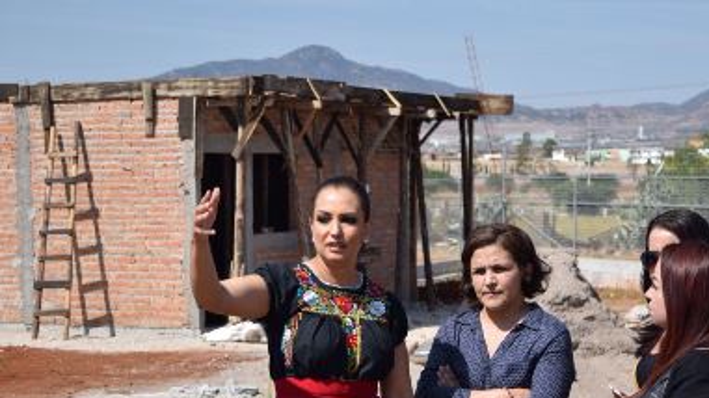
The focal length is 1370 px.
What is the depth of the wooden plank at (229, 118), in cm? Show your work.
Edge pixels: (219, 106), (237, 130)
Real span ≈ 39.0 cm
Span in pixels = √((237 - 219)² + (130 - 106)²) = 30 px
Depth = focal length × real span / span in pixels = 1370 × 39.0 / 30 = 1781.0 cm
